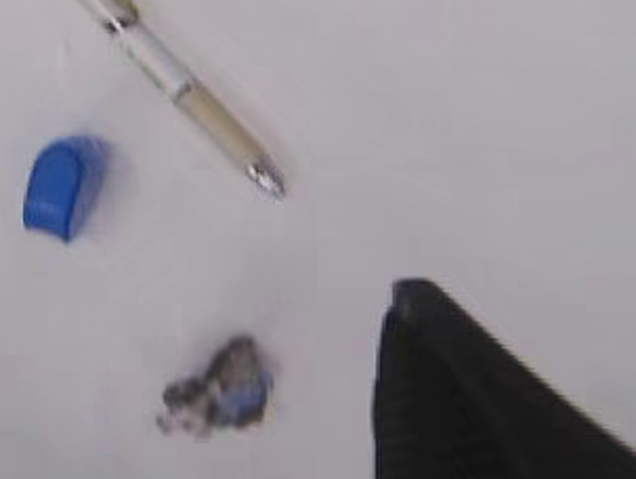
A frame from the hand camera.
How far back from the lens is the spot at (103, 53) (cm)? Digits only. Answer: 38.4
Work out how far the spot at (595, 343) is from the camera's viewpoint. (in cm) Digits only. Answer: 38.4
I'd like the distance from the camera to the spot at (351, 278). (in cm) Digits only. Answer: 38.7
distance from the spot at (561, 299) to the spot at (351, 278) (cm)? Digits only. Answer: 7.3
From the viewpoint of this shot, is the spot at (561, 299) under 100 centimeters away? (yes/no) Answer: Yes.
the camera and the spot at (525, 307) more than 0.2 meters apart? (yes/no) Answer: Yes.
